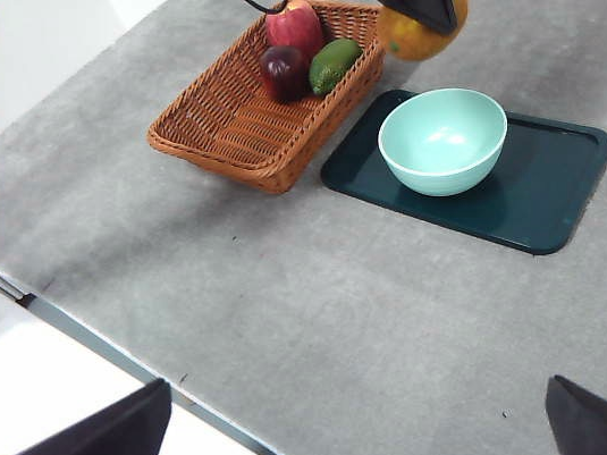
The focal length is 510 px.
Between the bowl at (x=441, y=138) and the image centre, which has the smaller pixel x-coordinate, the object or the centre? the centre
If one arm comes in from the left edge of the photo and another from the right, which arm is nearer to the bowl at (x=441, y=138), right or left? right
